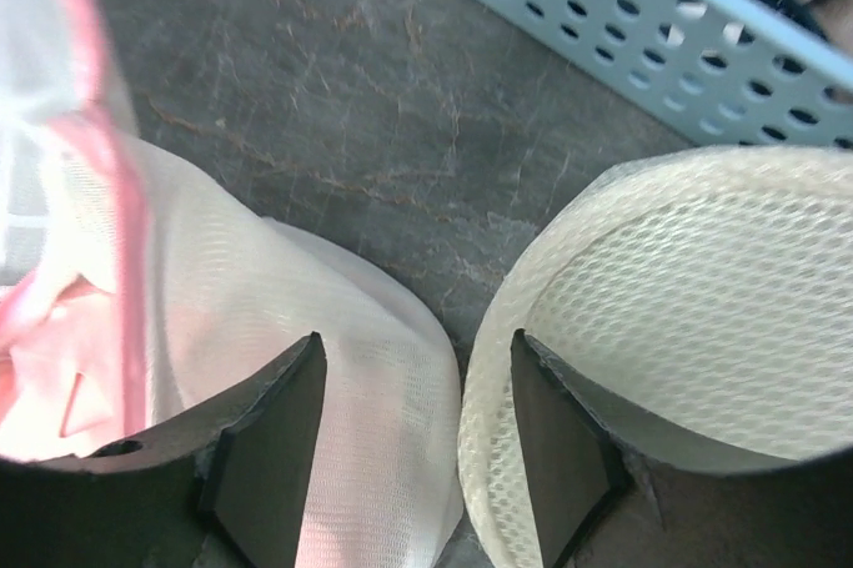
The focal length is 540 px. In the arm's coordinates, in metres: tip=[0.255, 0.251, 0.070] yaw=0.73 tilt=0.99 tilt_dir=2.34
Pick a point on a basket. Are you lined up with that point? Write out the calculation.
Basket: at (685, 45)
Going straight down, the gripper lands at: (424, 345)
Gap right in the picture ≈ 0.081 m
Gap up in the picture ≈ 0.090 m
Picture right, in the arm's axes = (cos(yaw), sin(yaw)) = (cos(0.73), sin(0.73)) = (0.745, 0.667)
Picture up, in the arm's axes = (-sin(yaw), cos(yaw)) = (-0.667, 0.745)
Move = gap right × picture right + gap up × picture up = 0.081 × (0.745, 0.667) + 0.090 × (-0.667, 0.745) = (0.000, 0.121) m
Goal = tip + move = (0.255, 0.251) + (0.000, 0.121) = (0.255, 0.372) m
Length of the move = √(0.000² + 0.121²) = 0.121 m
Lined up (within 0.02 m)? 0.121 ≥ 0.02, so no
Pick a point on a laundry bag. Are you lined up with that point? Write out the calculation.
Laundry bag: at (147, 288)
Going straight down, the gripper lands at: (424, 345)
Gap right in the picture ≈ -0.076 m
Gap up in the picture ≈ 0.016 m
Picture right, in the arm's axes = (cos(yaw), sin(yaw)) = (cos(0.73), sin(0.73)) = (0.745, 0.667)
Picture up, in the arm's axes = (-sin(yaw), cos(yaw)) = (-0.667, 0.745)
Move = gap right × picture right + gap up × picture up = -0.076 × (0.745, 0.667) + 0.016 × (-0.667, 0.745) = (-0.067, -0.039) m
Goal = tip + move = (0.255, 0.251) + (-0.067, -0.039) = (0.188, 0.212) m
Length of the move = √((-0.067)² + (-0.039)²) = 0.078 m
Lined up (within 0.02 m)? 0.078 ≥ 0.02, so no
